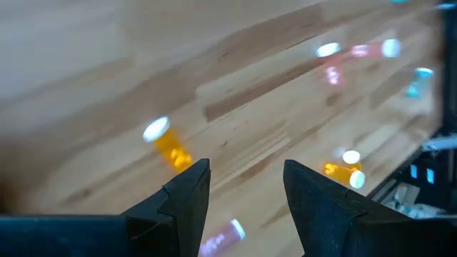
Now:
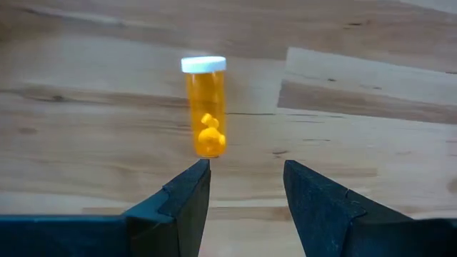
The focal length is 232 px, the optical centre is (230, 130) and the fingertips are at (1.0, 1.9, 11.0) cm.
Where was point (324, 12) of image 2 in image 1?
[203, 59]
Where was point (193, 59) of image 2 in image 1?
[149, 129]
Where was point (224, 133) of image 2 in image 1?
[188, 153]
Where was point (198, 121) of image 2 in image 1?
[170, 157]
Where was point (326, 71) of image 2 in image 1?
[224, 87]
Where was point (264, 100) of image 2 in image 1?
[199, 123]
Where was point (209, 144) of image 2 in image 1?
[184, 166]
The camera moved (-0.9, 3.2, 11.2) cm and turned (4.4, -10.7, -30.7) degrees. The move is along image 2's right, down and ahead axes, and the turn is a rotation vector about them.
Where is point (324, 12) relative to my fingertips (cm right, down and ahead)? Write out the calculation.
In image 1: (203, 59)
Lens distortion: small
Corrected for the turn = (203, 59) rotated by (-4.4, 10.7, 30.7) degrees = (280, 84)
Parallax in y = 84 − 12 = 72 px
Pixels from centre = 84 − 130 = -46 px
Depth = (focal length × move down − pixels from centre × move ahead) / parallax = (232 × 3.2 − (-46) × 11.2) / 72 = (742.4 − (-515.2)) / 72 = 1257.6 / 72 = 17.5 cm
Right of the camera = (x − centre x) × depth / focal length = (324 − 230) × 17.5 / 232 = 7.1 cm
Down from the camera = (y − centre y) × depth / focal length = (12 − 130) × 17.5 / 232 = -8.9 cm
Offset = (right, down, depth) − fingertips = (7.1, -8.9, 17.5) − (1.0, 1.9, 11.0) = (6.1, -10.8, 6.5) cm
Between the fingers? no
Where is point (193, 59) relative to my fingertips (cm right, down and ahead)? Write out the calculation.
In image 1: (149, 129)
Lens distortion: small
Corrected for the turn = (149, 129) rotated by (-4.4, 10.7, 30.7) degrees = (200, 117)
Parallax in y = 117 − 59 = 58 px
Pixels from centre = 117 − 130 = -13 px
Depth = (focal length × move down − pixels from centre × move ahead) / parallax = (232 × 3.2 − (-13) × 11.2) / 58 = (742.4 − (-145.6)) / 58 = 888 / 58 = 15.3 cm
Right of the camera = (x − centre x) × depth / focal length = (193 − 230) × 15.3 / 232 = -2.4 cm
Down from the camera = (y − centre y) × depth / focal length = (59 − 130) × 15.3 / 232 = -4.7 cm
Offset = (right, down, depth) − fingertips = (-2.4, -4.7, 15.3) − (1.0, 1.9, 11.0) = (-3.4, -6.6, 4.3) cm
Between the fingers? no
